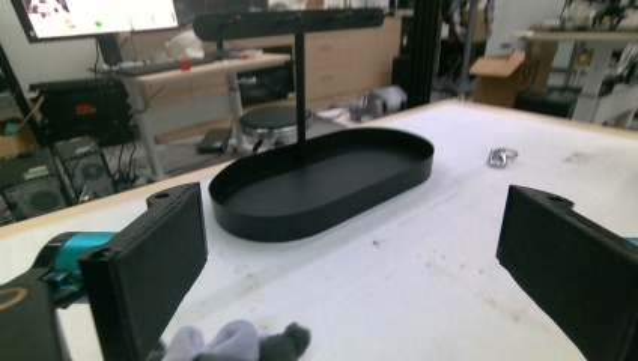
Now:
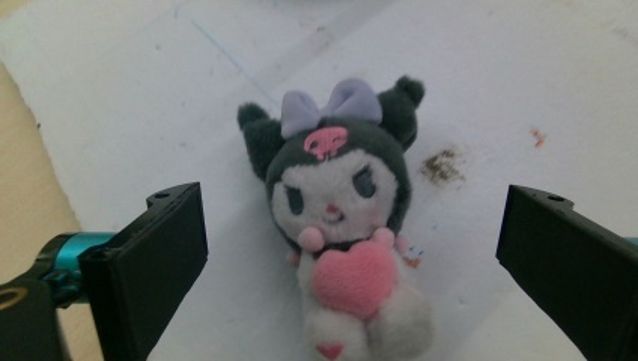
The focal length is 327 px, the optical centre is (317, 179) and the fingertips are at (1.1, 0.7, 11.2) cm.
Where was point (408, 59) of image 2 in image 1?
[316, 309]
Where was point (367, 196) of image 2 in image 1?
out of view
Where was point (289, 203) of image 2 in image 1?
out of view
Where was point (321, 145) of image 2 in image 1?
out of view
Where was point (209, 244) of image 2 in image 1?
out of view
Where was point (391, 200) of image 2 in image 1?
out of view
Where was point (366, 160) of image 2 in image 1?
out of view
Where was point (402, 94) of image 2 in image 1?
[286, 339]
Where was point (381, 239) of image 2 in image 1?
out of view
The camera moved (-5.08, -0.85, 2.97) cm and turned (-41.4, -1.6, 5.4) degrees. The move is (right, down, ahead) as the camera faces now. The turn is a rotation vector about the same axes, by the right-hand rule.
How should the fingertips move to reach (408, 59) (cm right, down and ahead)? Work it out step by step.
In image 1: (316, 309)
Lens distortion: small
With the camera's turn undone = (316, 309) rotated by (41.4, 1.6, -5.4) degrees = (326, 61)
Shift in x = 326 - 408 = -82 px
Pixels from centre = 326 - 317 = 9 px
Depth = (focal length * move right - pixels from centre * move ahead) / shift = (327 * (-5.08) - 9 * 2.97) / (-82) = (-1661.16 - 26.73) / (-82) = -1687.89 / (-82) = 20.6 cm
Right of the camera = (x - centre x) * depth / focal length = (408 - 317) * 20.6 / 327 = 5.7 cm
Down from the camera = (y - centre y) * depth / focal length = (59 - 179) * 20.6 / 327 = -7.6 cm
From the fingertips = (right, down, depth) - fingertips = (5.7, -7.6, 20.6) - (1.1, 0.7, 11.2) = (4.6, -8.3, 9.4) cm
If I closed now, would that point be between the fingertips? no
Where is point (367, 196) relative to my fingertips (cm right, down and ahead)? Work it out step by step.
In image 1: out of view, so can't triangulate
Estimated depth ≈ 12.3 cm
Right of the camera = (x - centre x) * depth / focal length = (367 - 317) * 12.3 / 327 = 1.9 cm
Down from the camera = (y - centre y) * depth / focal length = (196 - 179) * 12.3 / 327 = 0.6 cm
From the fingertips = (right, down, depth) - fingertips = (1.9, 0.6, 12.3) - (1.1, 0.7, 11.2) = (0.8, -0.1, 1.1) cm
If I closed now, would that point be between the fingertips? maybe
